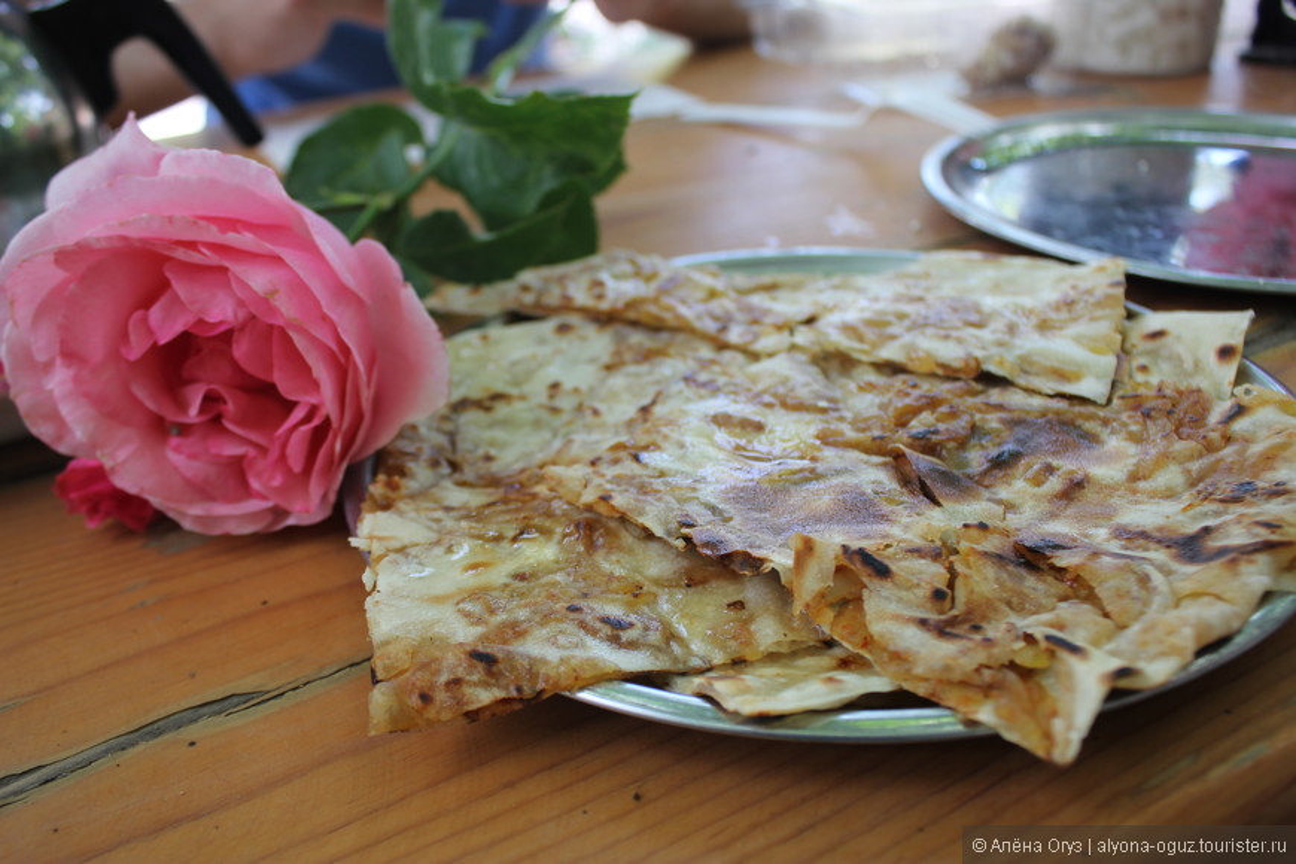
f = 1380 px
Input: What does the gozleme slice at column 858, row 312 measure lengthwise?
a: 15.9 centimetres
b: 10.6 centimetres
c: 7.1 centimetres
Output: a
